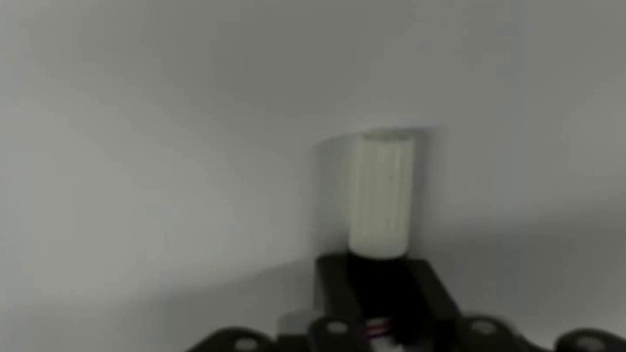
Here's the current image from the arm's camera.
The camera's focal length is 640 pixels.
Judge whether the surface at <452, 124> lies more than 40cm away from the camera.
A. Yes
B. No
Answer: B
The surface at <185, 59> from the surface at <460, 26>, distance?
A. 3.8cm
B. 17.9cm
C. 6.4cm
D. 10.7cm
Answer: C
The surface at <293, 168> and the surface at <463, 137>: distance?
A. 4.2cm
B. 9.0cm
Answer: A
Tell me the distance from the viewpoint to the surface at <185, 59>.
A. 53.6cm
B. 28.4cm
C. 101.0cm
D. 15.0cm
Answer: D
distance from camera to the surface at <463, 137>?
A. 6.5cm
B. 25.7cm
C. 10.3cm
D. 16.2cm
Answer: D
Let me check the distance from the surface at <437, 156> to the surface at <452, 124>.
Answer: 0.8cm
